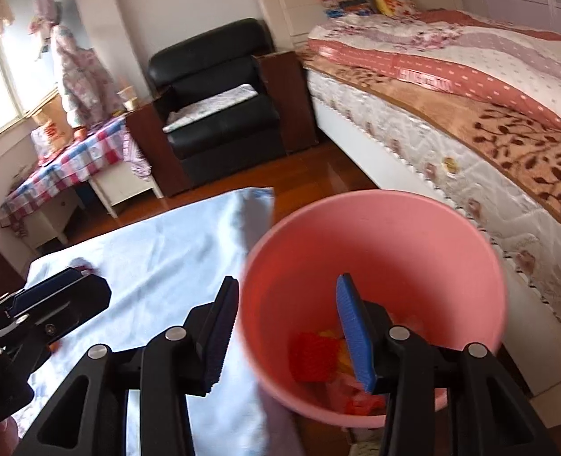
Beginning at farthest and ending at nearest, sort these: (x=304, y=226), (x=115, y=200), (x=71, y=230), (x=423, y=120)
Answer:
1. (x=71, y=230)
2. (x=115, y=200)
3. (x=423, y=120)
4. (x=304, y=226)

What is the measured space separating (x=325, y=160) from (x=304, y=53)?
604 mm

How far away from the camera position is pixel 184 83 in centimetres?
148.7

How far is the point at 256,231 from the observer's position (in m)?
0.334

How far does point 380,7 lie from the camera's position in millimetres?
1337

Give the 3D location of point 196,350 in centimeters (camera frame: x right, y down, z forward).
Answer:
(-2.6, 3.8, 7.7)

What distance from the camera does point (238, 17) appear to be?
1.461 metres

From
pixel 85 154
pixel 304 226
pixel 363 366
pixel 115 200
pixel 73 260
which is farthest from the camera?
pixel 115 200

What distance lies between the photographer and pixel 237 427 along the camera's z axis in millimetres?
168

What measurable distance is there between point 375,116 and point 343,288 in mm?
762

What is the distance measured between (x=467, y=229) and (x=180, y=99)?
171.8 cm

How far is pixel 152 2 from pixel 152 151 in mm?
1168

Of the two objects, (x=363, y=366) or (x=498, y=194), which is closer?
(x=363, y=366)

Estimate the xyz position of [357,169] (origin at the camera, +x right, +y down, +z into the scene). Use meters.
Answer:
(0.357, -0.266, 1.215)

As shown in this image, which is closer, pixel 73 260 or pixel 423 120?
pixel 73 260

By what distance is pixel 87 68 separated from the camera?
1.205m

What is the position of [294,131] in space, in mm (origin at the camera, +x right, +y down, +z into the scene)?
(69, -497, 1358)

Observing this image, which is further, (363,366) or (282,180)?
(282,180)

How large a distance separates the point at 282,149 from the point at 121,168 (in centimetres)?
91.5

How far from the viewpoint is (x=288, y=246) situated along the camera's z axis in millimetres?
280

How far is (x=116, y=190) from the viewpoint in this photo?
1.437m

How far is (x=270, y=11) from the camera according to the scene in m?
1.385
